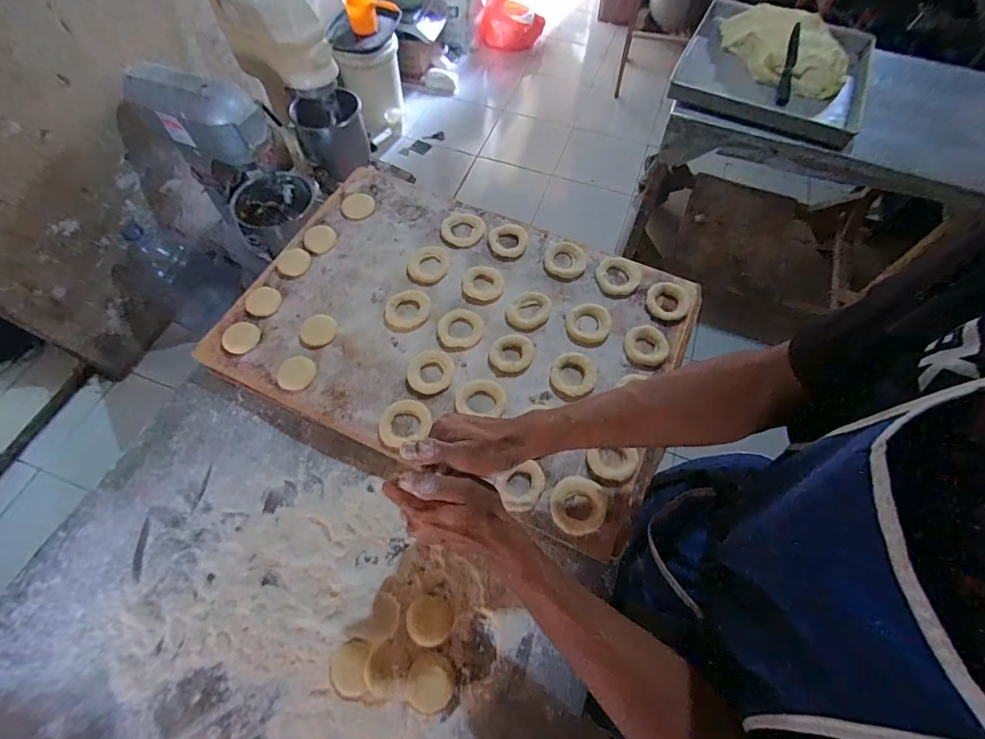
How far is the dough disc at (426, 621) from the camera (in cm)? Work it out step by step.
Edge pixels: (429, 593), (429, 648)
Actual size ~ 6.0 cm
Apparent size = 648 - 593 = 55 px
Focal length ~ 430 px
Depth = focal length * actual size / apparent size = 430 * 6.0 / 55 = 46.9 cm
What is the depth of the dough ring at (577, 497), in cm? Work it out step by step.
Edge pixels: (578, 476), (578, 537)
Actual size ~ 7.2 cm
Apparent size = 537 - 476 = 61 px
Depth = focal length * actual size / apparent size = 430 * 7.2 / 61 = 50.8 cm
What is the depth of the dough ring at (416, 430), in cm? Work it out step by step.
Edge pixels: (378, 424), (432, 424)
Actual size ~ 6.8 cm
Apparent size = 432 - 378 = 54 px
Depth = focal length * actual size / apparent size = 430 * 6.8 / 54 = 54.1 cm
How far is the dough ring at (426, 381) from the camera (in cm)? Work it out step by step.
Edge pixels: (406, 373), (454, 373)
Actual size ~ 6.3 cm
Apparent size = 454 - 406 = 48 px
Depth = focal length * actual size / apparent size = 430 * 6.3 / 48 = 56.4 cm
